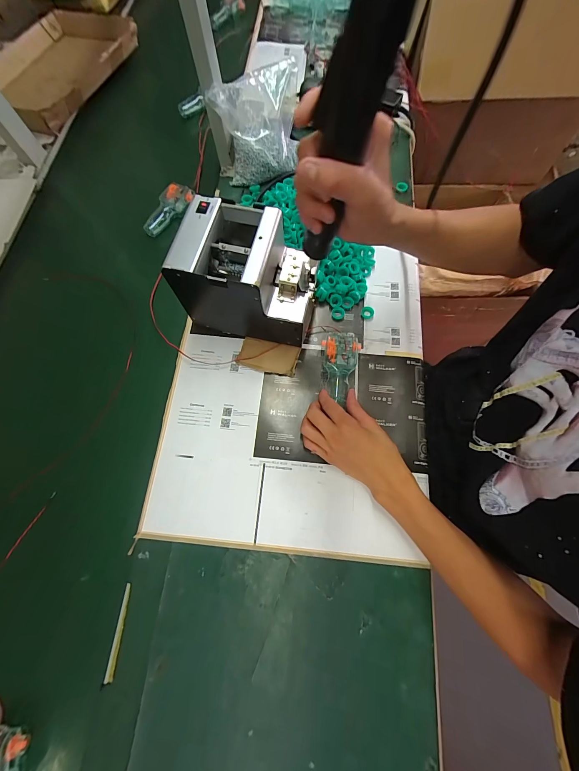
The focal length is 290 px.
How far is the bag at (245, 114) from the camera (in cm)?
55.6
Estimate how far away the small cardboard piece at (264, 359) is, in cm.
47.8
